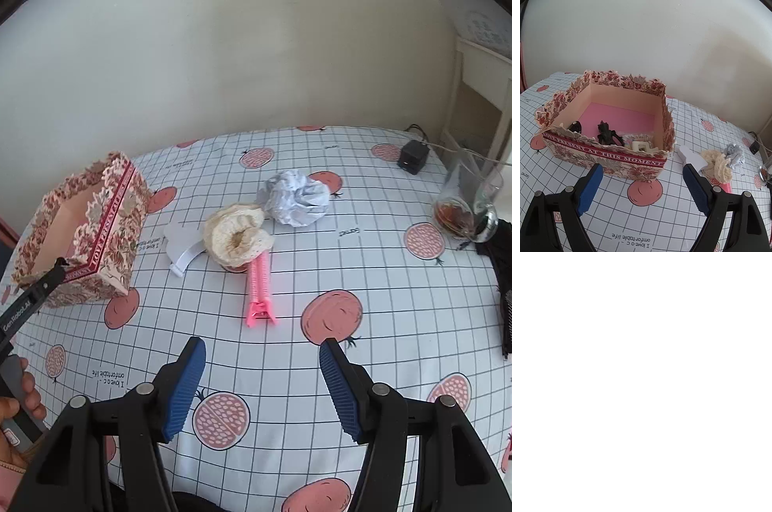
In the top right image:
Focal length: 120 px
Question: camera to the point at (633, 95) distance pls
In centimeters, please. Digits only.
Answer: 34.8

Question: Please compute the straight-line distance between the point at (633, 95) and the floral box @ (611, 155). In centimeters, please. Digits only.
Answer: 23.0

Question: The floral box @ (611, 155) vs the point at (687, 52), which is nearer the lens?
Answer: floral box @ (611, 155)

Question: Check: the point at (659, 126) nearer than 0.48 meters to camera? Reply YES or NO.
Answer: YES

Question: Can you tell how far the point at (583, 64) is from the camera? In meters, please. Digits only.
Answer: 0.573

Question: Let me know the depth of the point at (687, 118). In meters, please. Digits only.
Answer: 0.429

